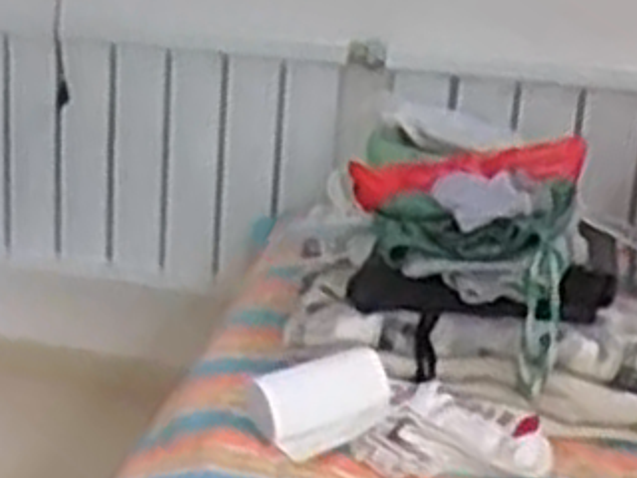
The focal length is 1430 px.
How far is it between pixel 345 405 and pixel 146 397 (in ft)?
2.557

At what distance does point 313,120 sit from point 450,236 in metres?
0.920

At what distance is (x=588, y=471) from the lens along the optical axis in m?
2.030

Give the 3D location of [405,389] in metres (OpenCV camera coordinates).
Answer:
(0.118, 0.209, 2.027)

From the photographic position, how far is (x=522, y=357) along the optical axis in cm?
207.6

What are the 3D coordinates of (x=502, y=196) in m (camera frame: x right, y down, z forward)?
(0.261, -0.062, 2.104)

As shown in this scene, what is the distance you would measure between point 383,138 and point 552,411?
0.684 meters

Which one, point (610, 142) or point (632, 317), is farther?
point (610, 142)

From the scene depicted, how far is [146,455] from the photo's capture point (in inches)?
77.22

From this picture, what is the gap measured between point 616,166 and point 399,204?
0.791 metres

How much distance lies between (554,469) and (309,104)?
117.1cm

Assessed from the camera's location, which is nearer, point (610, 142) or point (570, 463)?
point (570, 463)

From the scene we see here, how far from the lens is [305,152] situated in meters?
2.932

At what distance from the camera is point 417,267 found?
6.791 ft

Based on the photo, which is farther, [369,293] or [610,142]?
[610,142]

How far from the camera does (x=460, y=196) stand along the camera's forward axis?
2.127 metres

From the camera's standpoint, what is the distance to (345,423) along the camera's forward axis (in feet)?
6.412

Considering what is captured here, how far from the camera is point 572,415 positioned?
6.730 ft

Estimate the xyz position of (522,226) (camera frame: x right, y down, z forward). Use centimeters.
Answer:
(28.4, -1.9, 207.2)

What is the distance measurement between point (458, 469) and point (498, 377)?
19.6cm

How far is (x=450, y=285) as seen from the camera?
2062mm
